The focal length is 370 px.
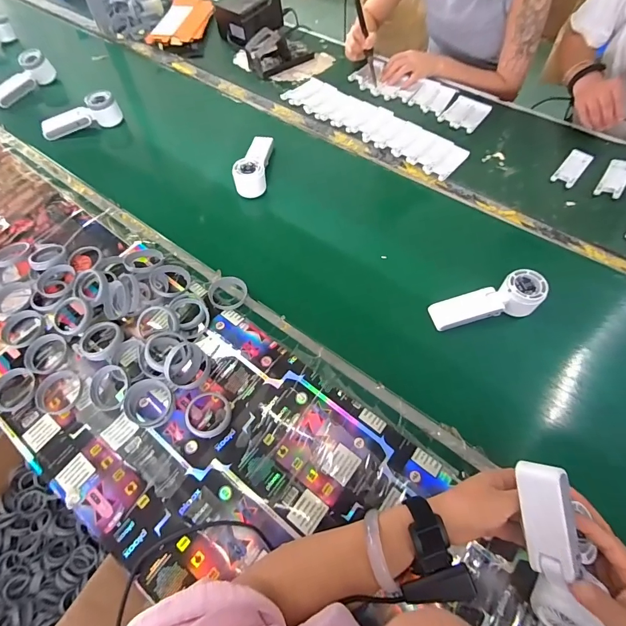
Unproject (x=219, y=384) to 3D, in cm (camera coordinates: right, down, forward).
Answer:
(-13.1, 10.0, 51.5)

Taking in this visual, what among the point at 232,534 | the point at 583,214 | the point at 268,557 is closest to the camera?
the point at 268,557

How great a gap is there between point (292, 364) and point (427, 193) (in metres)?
0.437

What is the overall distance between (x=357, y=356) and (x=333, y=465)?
317mm

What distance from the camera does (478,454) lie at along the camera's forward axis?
0.464 meters

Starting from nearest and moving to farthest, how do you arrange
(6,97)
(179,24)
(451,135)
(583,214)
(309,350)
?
(309,350), (583,214), (451,135), (6,97), (179,24)

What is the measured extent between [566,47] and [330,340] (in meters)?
0.915

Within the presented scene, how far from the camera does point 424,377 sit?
694 mm

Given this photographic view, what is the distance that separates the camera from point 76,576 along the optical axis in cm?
91.4

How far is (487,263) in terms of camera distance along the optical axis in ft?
2.144

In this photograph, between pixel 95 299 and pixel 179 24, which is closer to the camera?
pixel 95 299

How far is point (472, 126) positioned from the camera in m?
0.784

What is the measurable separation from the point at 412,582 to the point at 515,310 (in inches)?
15.28

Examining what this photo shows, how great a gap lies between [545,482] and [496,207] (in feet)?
1.656

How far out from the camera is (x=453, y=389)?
2.192ft

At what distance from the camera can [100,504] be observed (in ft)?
1.472

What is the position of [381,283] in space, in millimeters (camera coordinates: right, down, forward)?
(132, -57, 710)

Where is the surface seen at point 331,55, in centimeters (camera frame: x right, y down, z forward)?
(4.7, -66.4, 95.3)

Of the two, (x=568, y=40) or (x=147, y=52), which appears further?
(x=147, y=52)

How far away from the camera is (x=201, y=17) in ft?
3.306

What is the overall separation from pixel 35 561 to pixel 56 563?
51 mm

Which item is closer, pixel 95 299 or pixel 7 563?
pixel 95 299

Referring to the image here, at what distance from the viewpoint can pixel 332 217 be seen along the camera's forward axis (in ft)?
2.432
